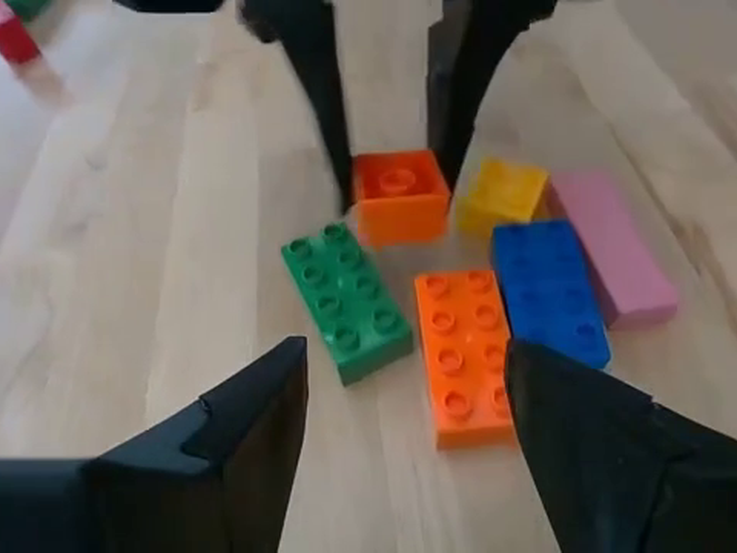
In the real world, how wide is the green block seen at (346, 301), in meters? 0.031 m.
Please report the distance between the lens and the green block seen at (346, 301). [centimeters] 19.6 cm.
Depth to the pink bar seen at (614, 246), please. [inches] 8.0 in.
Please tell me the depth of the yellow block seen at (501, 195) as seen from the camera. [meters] 0.218 m.
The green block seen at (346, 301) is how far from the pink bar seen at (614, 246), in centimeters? 11.2 cm.
